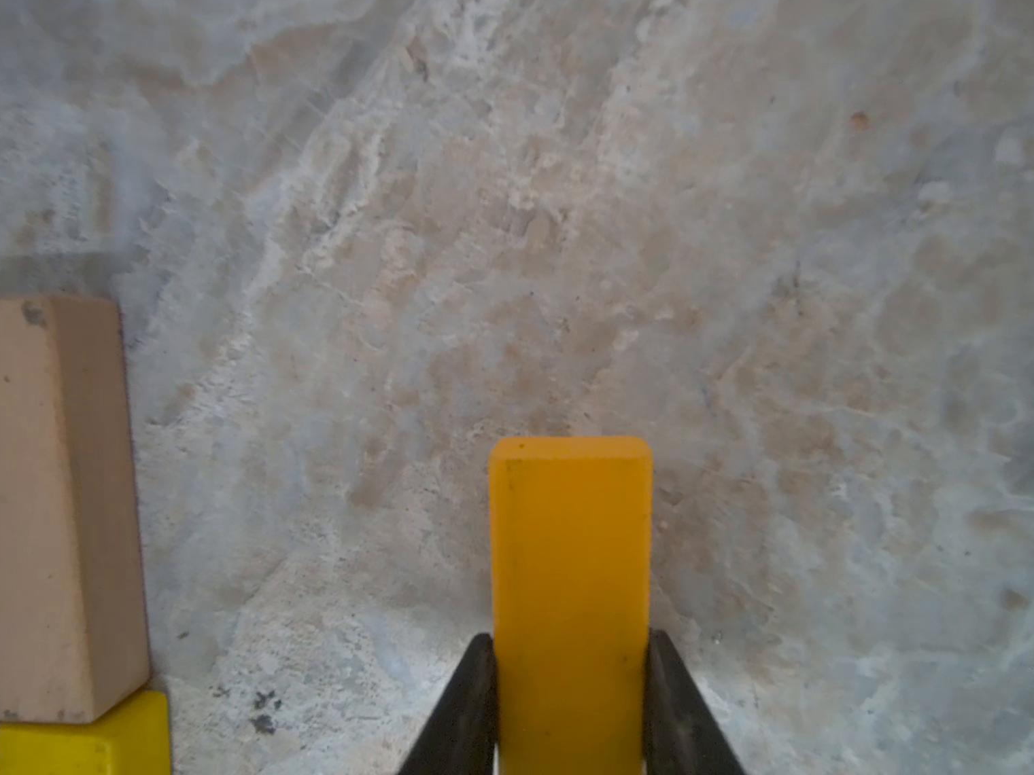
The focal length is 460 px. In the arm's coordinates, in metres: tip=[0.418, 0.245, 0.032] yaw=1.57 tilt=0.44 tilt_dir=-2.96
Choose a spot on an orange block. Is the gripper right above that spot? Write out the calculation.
Orange block: at (570, 538)
Going straight down, the gripper lands at: (565, 653)
Offset right in the picture ≈ 0.001 m
Offset up in the picture ≈ 0.027 m
Picture right, in the arm's axes = (cos(yaw), sin(yaw)) = (cos(1.57), sin(1.57)) = (0.001, 1.000)
Picture up, in the arm's axes = (-sin(yaw), cos(yaw)) = (-1.000, 0.001)
Move = offset right × picture right + offset up × picture up = 0.001 × (0.001, 1.000) + 0.027 × (-1.000, 0.001) = (-0.027, 0.001) m
Target = tip + move = (0.418, 0.245) + (-0.027, 0.001) = (0.391, 0.246) m
Length of the move = √((-0.027)² + 0.001²) = 0.027 m
Lined up (within 0.02 m)? 0.027 ≥ 0.02, so no
